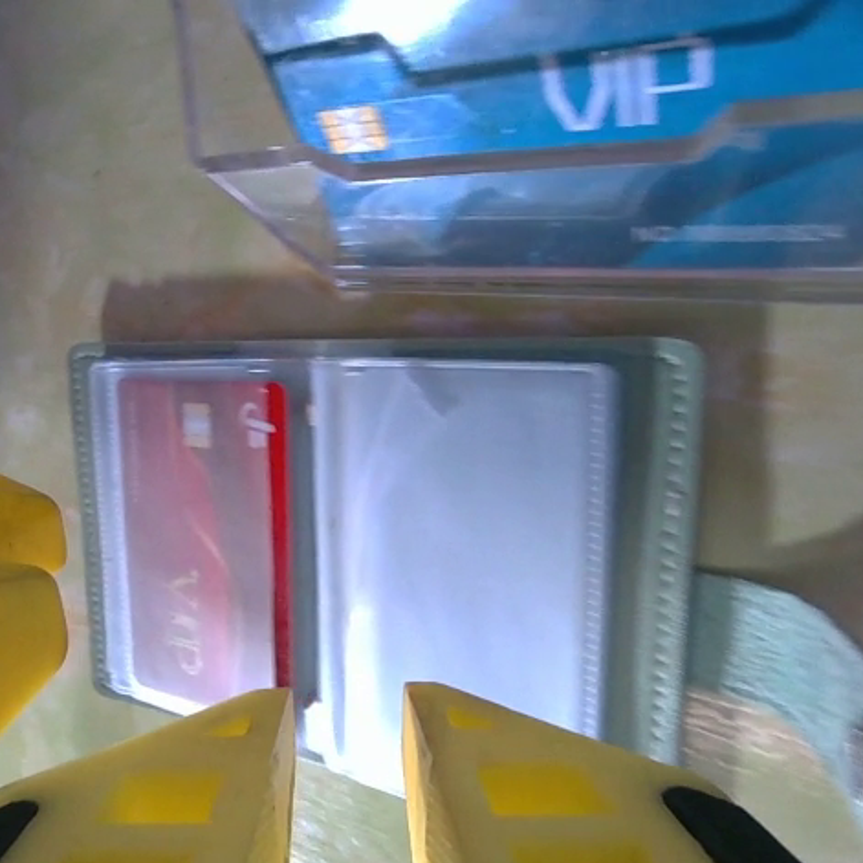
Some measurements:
Pick the item nearer the photo's left edge: the red credit card at (206, 468) or the blue card printed VIP?
A: the blue card printed VIP
B: the red credit card
=> B
If a grayscale depth render shows close things white and distant things black, which would be blacker, the red credit card at (206, 468) or the blue card printed VIP?
A: the red credit card
B: the blue card printed VIP
=> A
From the camera's view, which side of the red credit card at (206, 468) should you push, left or right, to slide it toward the blue card printed VIP?
A: right
B: left
=> B
If the camera moved only as far as the red credit card at (206, 468) is away, would it still fall short of the blue card printed VIP?
A: no
B: yes
=> A
